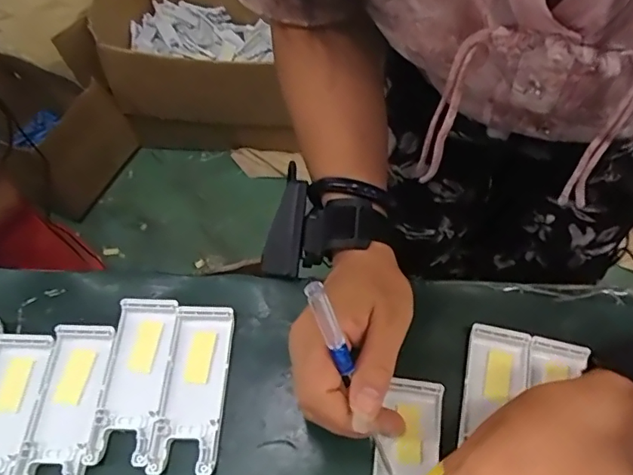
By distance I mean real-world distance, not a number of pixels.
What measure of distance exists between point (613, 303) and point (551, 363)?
0.073 m

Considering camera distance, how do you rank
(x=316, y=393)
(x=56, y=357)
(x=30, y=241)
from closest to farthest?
1. (x=316, y=393)
2. (x=56, y=357)
3. (x=30, y=241)

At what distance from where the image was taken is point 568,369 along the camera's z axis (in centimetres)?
33.4

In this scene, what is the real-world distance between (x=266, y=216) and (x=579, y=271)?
0.792 meters

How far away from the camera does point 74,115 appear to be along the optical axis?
1.119 m

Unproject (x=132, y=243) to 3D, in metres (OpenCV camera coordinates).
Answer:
(-0.432, 0.015, 1.224)

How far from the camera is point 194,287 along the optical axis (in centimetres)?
36.9

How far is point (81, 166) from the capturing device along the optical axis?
46.13 inches

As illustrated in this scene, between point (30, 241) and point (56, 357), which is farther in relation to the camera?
point (30, 241)

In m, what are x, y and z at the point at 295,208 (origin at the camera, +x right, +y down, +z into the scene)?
(-0.015, -0.021, 0.364)

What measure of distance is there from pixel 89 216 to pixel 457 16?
3.827ft

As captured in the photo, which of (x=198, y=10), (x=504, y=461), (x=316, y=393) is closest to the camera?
(x=504, y=461)

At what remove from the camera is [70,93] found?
4.465ft

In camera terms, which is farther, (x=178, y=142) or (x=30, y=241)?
(x=178, y=142)

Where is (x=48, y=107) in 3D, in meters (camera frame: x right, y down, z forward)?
(-0.678, -0.330, 1.333)

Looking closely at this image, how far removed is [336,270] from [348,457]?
0.118 m

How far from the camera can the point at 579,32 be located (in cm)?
24.7

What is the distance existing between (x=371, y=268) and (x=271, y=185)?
1020 mm

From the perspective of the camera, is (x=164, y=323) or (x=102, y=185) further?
(x=102, y=185)

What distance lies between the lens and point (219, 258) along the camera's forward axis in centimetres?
125.0

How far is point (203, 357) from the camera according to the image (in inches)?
13.70

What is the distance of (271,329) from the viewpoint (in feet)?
1.178

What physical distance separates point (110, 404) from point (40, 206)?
842 mm
